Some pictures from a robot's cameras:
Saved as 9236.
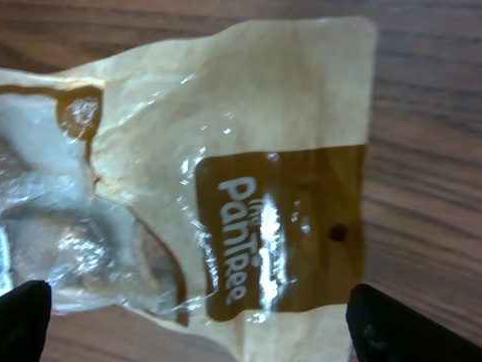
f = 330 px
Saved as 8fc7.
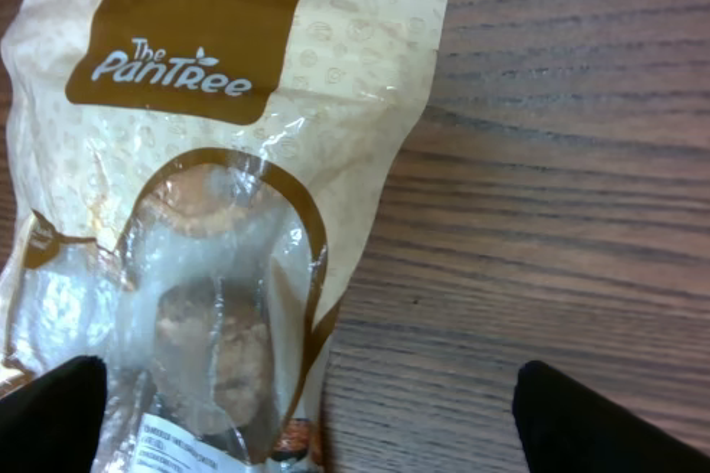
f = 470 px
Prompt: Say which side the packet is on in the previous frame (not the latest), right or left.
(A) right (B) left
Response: B

